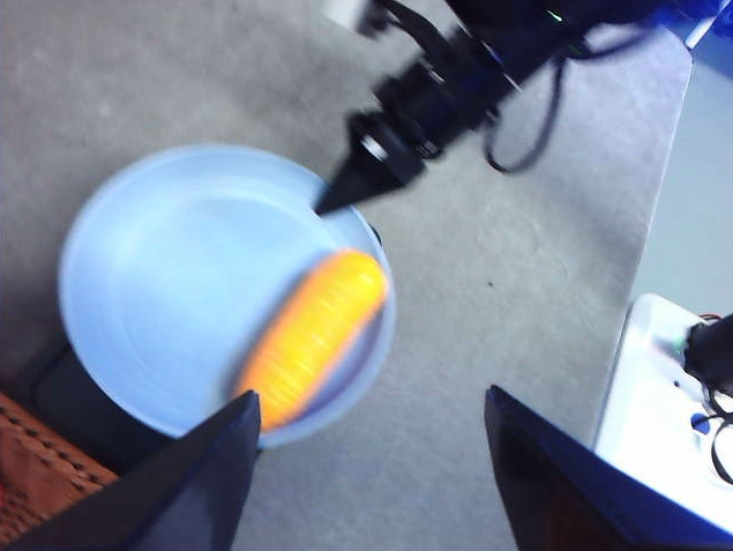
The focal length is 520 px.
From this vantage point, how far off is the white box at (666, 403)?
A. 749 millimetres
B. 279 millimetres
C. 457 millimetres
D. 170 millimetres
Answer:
C
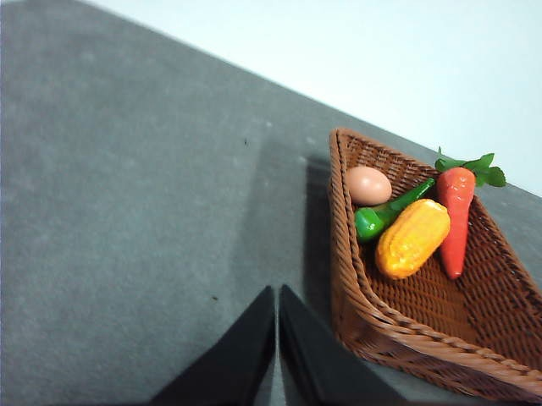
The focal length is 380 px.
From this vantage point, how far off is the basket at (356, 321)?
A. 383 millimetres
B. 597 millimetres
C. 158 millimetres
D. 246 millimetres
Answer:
D
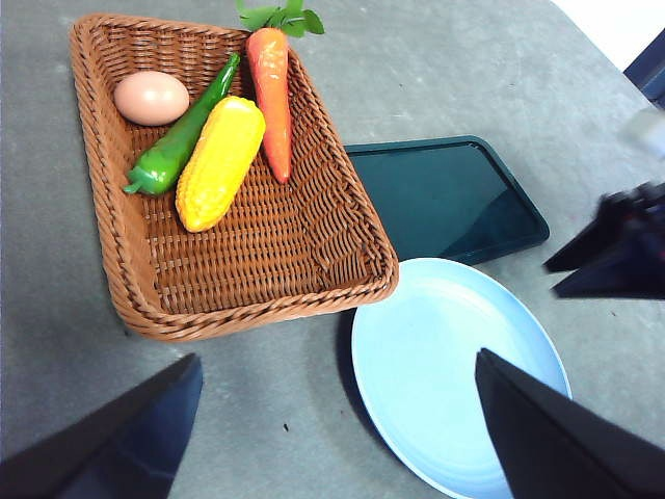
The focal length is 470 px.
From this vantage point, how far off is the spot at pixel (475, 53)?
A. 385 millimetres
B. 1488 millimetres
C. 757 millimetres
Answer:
C
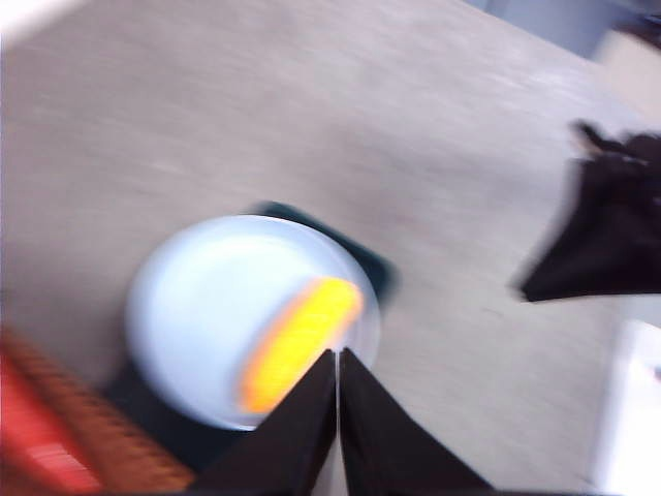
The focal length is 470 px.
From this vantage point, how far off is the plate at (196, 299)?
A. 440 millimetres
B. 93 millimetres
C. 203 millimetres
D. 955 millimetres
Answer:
A
